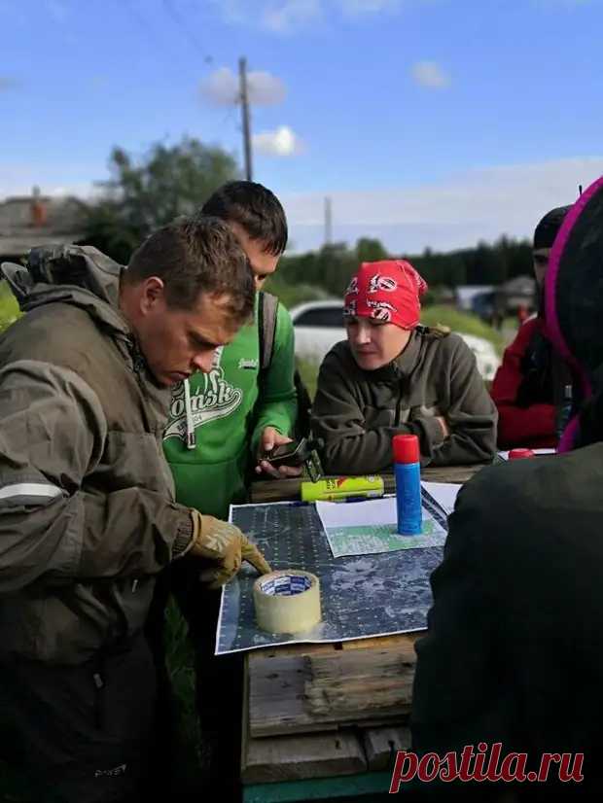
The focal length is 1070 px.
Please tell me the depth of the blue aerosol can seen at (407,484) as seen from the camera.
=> about 7.5 ft
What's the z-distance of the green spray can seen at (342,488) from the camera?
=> about 8.4 ft
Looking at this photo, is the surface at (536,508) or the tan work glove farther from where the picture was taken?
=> the tan work glove
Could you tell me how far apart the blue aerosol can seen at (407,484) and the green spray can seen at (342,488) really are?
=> about 1.0 ft
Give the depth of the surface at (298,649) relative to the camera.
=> about 6.3 ft
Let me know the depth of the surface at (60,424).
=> about 6.2 ft
